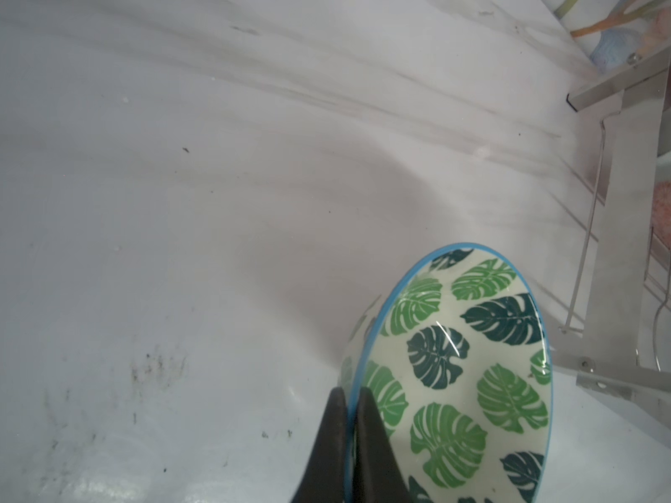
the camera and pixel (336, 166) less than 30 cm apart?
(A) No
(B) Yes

B

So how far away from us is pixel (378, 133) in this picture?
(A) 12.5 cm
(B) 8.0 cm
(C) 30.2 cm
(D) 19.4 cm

D

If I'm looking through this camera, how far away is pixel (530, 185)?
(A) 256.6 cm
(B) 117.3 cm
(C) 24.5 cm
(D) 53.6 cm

C

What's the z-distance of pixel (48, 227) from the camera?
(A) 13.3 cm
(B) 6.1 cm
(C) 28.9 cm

A

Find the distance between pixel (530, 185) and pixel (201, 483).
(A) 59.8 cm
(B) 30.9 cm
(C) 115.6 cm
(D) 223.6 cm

B

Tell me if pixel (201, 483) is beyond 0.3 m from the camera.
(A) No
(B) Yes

A

